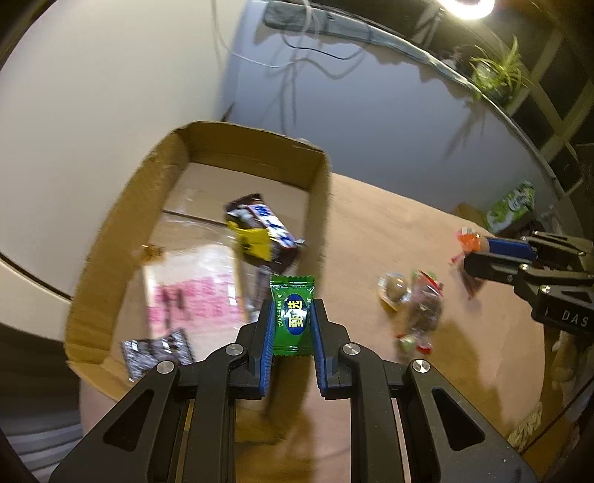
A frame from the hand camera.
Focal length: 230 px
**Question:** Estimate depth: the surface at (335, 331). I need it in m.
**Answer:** 0.09

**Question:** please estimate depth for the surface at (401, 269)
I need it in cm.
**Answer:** 25

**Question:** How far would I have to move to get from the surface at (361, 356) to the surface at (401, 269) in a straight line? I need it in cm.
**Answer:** 21

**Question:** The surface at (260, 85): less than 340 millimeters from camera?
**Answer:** No

